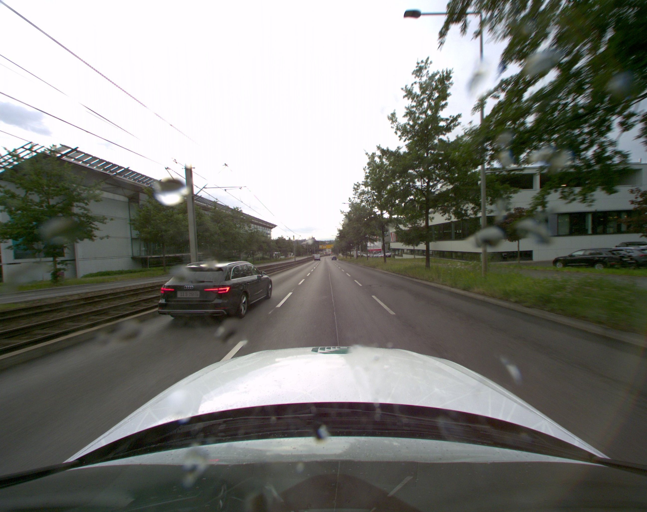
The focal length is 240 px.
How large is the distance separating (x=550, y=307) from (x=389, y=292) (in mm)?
4872

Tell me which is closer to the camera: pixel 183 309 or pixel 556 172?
pixel 183 309

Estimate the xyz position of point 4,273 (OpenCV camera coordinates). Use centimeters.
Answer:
(-4013, 231, 3005)

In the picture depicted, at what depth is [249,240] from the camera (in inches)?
2457

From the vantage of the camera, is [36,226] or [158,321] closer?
[158,321]

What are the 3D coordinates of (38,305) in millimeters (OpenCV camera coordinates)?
(-11838, 2060, 9909)

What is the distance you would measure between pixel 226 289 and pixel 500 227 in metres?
20.9

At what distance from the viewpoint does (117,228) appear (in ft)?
146

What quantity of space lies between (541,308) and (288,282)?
1146 cm

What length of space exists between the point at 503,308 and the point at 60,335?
1044 cm

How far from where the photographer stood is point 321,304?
299 inches

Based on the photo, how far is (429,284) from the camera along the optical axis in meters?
11.8

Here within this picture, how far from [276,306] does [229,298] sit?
215cm

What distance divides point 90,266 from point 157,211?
1764 cm

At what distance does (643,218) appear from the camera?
52.1ft

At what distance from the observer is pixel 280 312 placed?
669 cm

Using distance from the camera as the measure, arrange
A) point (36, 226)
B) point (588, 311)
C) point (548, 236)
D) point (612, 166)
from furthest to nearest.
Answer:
point (548, 236)
point (36, 226)
point (612, 166)
point (588, 311)

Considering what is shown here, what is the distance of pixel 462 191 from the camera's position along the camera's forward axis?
12484mm

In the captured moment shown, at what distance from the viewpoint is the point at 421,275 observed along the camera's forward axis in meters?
13.7

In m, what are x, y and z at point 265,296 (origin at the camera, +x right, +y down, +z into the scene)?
(-2.17, 1.42, 8.36)

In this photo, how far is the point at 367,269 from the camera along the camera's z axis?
83.9 feet

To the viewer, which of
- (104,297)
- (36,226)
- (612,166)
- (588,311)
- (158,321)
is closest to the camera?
(158,321)

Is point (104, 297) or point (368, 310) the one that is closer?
point (368, 310)
